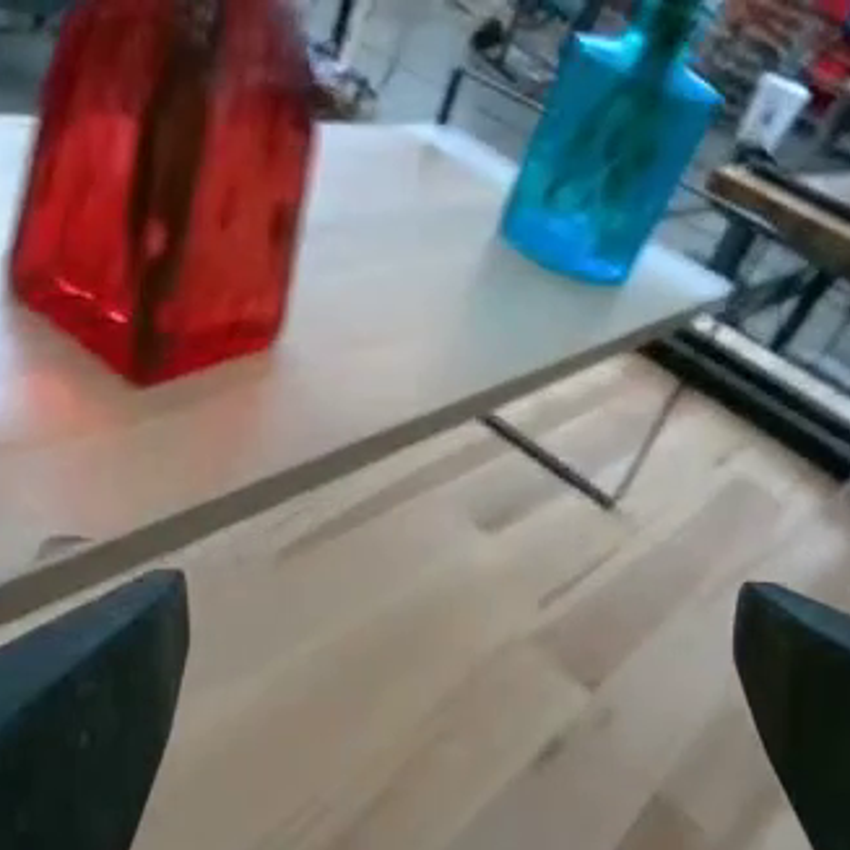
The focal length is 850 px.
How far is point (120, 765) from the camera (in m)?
0.085
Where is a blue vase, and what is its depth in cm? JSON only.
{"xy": [632, 105], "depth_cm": 32.6}
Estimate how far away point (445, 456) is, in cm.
49.6
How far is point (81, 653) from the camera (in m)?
0.078
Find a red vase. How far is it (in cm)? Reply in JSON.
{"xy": [159, 222], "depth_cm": 18.2}
